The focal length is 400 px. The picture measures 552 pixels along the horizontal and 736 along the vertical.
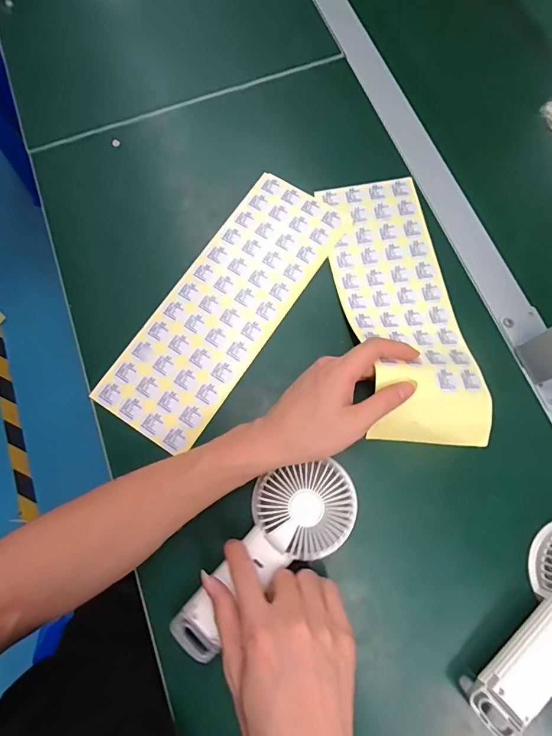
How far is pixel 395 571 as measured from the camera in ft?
1.121

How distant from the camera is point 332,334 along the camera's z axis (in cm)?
39.6

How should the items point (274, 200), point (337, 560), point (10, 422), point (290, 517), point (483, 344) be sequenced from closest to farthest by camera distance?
point (290, 517) → point (337, 560) → point (483, 344) → point (274, 200) → point (10, 422)

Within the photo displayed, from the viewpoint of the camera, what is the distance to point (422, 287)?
0.411 m

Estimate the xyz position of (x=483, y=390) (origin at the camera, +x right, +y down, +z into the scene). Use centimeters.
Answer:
(18.3, 2.0, 35.6)

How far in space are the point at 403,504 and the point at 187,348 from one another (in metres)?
0.247

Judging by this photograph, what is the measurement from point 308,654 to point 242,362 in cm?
23.8

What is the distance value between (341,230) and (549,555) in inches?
13.92

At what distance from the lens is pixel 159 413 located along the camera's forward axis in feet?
1.245

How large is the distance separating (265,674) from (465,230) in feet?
1.406

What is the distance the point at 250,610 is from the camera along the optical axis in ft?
0.863

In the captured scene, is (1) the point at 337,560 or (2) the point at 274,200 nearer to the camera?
(1) the point at 337,560

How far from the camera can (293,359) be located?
39.2 cm

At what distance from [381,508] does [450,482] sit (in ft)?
0.215

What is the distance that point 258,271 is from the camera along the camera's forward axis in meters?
0.417

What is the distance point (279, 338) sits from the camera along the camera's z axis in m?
0.399

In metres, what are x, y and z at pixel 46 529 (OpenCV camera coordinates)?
(-0.174, 0.123, 0.305)

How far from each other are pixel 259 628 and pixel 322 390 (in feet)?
0.538

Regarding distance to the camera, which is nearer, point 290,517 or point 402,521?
point 290,517

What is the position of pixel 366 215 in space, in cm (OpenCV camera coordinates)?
(9.7, -16.5, 43.5)

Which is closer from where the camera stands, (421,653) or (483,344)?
(421,653)

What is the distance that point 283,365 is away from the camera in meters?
0.391

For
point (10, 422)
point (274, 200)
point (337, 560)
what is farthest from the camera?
point (10, 422)
